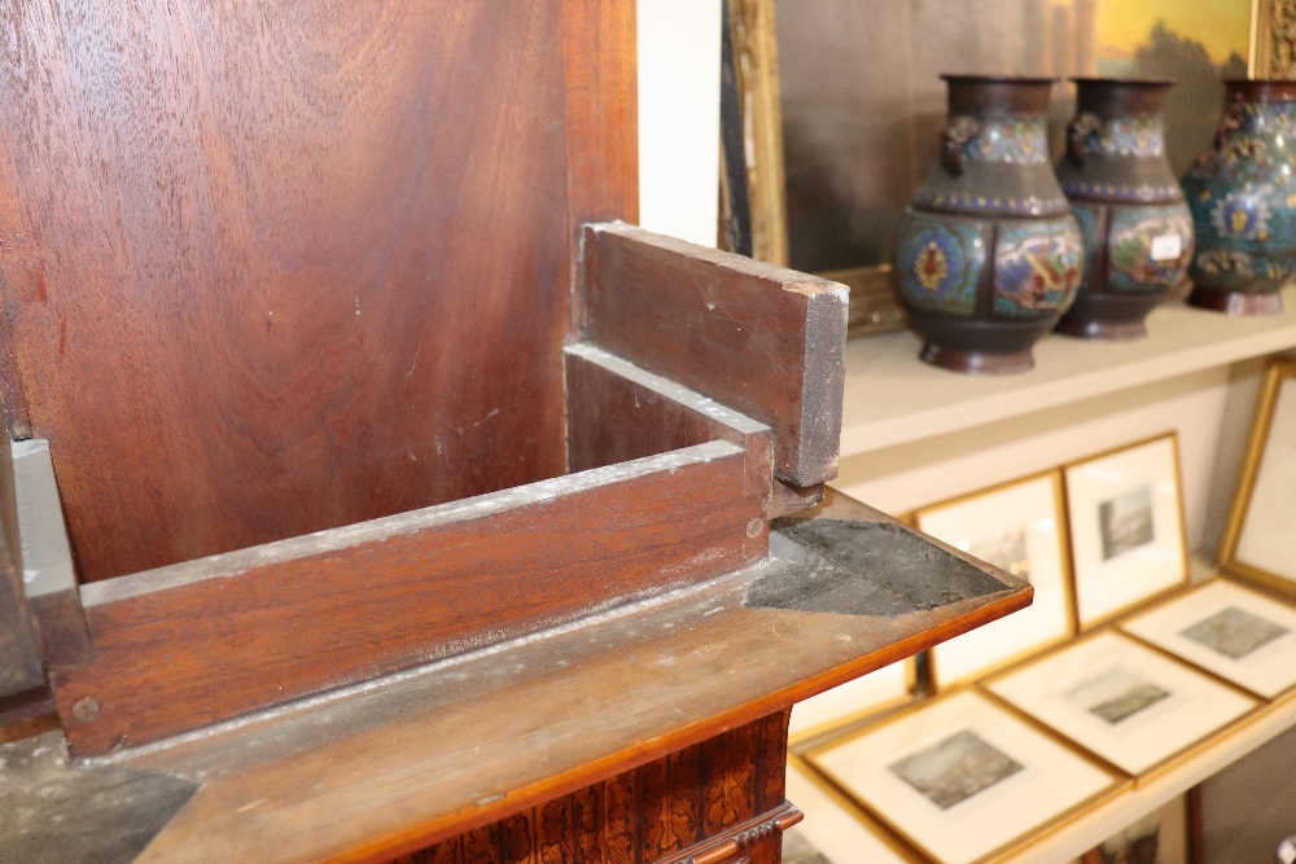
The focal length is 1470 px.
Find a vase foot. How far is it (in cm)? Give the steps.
Pixel: (977, 360)
Opposite edges: (919, 355), (1034, 364)
Span in the image = sqrt((1034 - 919)**2 + (364 - 355)**2) = 115 px
Actual span ~ 11.0 cm
Depth = focal length * actual span / span in the image = 1470 * 11.0 / 115 = 140.6 cm
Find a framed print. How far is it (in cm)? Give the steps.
Pixel: (1121, 701)
Opposite edges: (986, 683), (1251, 709)
Span in the image = sqrt((1251 - 986)**2 + (709 - 683)**2) = 266 px
Actual span ~ 28.5 cm
Depth = focal length * actual span / span in the image = 1470 * 28.5 / 266 = 157.5 cm
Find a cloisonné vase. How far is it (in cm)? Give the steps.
Pixel: (988, 231)
Opposite edges: (977, 371), (1001, 78)
Span in the image = sqrt((1001 - 977)**2 + (371 - 78)**2) = 294 px
Actual span ~ 26.8 cm
Depth = focal length * actual span / span in the image = 1470 * 26.8 / 294 = 134.0 cm
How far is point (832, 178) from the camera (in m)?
1.429
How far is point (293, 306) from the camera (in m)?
0.960
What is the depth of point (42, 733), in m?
0.799
